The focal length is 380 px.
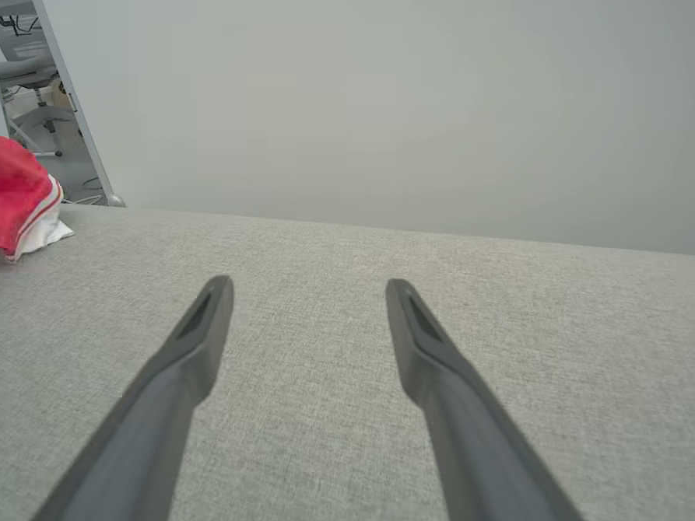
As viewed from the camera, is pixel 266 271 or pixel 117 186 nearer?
pixel 266 271

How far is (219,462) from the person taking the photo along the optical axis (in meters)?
0.166

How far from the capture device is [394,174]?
55.3 cm

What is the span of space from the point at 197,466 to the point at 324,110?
1.563ft

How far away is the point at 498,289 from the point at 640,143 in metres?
0.313

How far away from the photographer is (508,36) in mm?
426

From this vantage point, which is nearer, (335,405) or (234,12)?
(335,405)

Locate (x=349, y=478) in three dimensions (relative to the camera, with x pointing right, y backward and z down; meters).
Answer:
(0.000, -0.163, 0.093)

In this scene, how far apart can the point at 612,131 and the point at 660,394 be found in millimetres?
351

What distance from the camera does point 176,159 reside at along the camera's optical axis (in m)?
0.662

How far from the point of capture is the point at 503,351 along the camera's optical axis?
226 millimetres

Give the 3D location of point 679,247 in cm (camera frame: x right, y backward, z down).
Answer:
(39.5, -49.6, -1.6)

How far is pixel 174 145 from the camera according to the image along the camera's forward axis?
0.646m

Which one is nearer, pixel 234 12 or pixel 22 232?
pixel 22 232

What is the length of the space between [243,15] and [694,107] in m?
0.526

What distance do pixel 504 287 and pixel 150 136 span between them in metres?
0.646

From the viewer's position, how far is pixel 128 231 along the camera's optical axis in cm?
36.5

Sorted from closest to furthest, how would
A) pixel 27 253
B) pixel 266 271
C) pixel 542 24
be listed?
pixel 266 271
pixel 27 253
pixel 542 24

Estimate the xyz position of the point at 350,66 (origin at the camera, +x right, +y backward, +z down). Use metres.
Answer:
(0.004, -0.488, -0.250)

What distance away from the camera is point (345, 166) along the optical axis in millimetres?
567

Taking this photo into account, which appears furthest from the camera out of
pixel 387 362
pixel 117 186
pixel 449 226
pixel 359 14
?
pixel 117 186

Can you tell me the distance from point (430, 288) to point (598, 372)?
0.103m

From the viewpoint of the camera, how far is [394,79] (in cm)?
48.2
